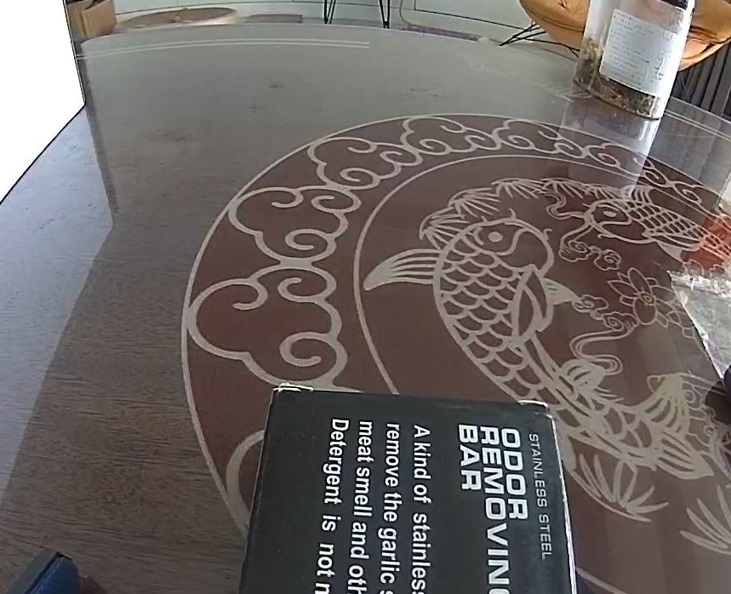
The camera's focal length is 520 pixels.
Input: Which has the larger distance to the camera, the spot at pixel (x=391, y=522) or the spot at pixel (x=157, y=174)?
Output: spot at pixel (x=157, y=174)
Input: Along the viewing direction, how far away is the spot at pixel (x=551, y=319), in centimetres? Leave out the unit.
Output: 17.3
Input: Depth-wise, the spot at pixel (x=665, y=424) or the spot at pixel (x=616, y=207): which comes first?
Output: spot at pixel (x=665, y=424)
